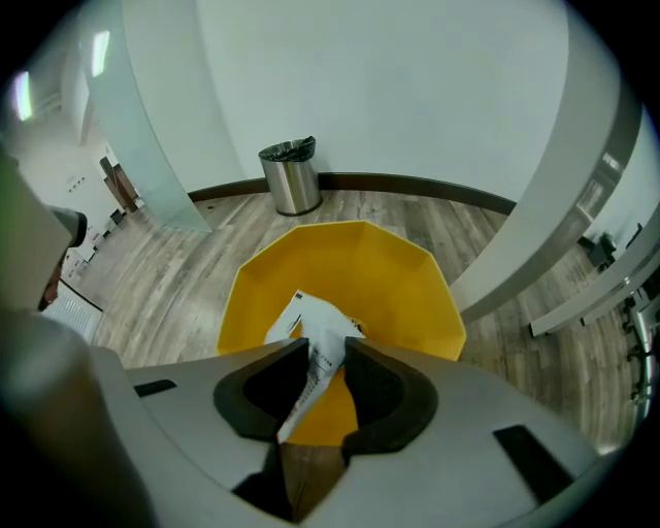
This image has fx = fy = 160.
Question: depth of the open yellow trash can at (397,279)
Answer: 7.9 inches

Question: Tell me how far into the scene pixel (191,185) sits, measured from the camera.
Answer: 36.2 inches

Question: Compute the depth of pixel (426,153) in camera coordinates.
Answer: 22.6 inches

Question: I want to know how far pixel (386,182) is from the camera.
Answer: 28.7 inches

Question: Determine whether pixel (395,288) is positioned at a distance of less than 3 inches from the camera. (yes/no)
Answer: No

Question: Find the distance between pixel (215,258) and the camera.
Answer: 23.2 inches

Question: Compute the depth of pixel (405,179) in camera coordinates.
Answer: 27.4 inches

